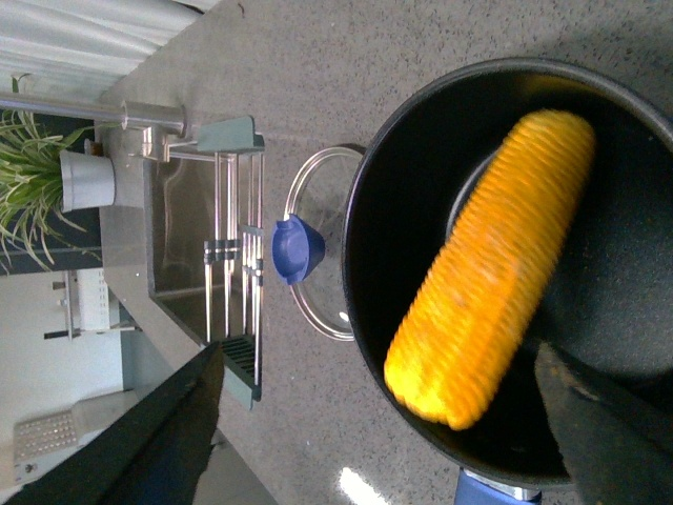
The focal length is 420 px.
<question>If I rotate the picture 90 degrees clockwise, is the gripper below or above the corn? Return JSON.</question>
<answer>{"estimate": "above"}</answer>
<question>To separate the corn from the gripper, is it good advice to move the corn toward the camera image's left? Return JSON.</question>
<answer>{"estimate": "no"}</answer>
